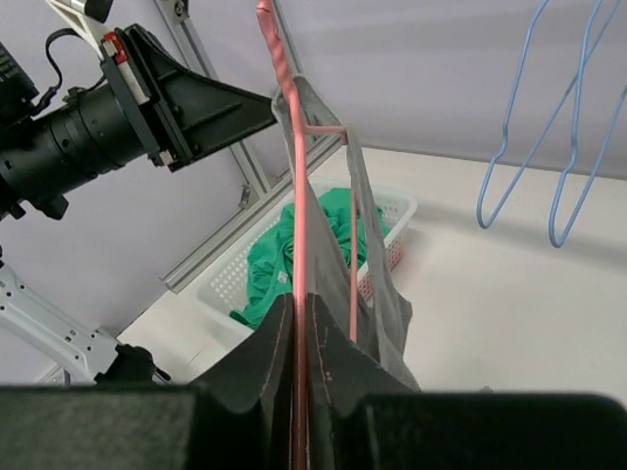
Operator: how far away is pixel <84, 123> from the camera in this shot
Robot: Depth: 32.0 cm.
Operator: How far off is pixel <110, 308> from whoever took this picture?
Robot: Maybe 93.0 cm.
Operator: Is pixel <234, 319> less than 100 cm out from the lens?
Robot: Yes
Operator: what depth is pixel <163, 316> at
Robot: Around 90.1 cm.
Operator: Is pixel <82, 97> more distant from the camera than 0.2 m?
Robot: Yes
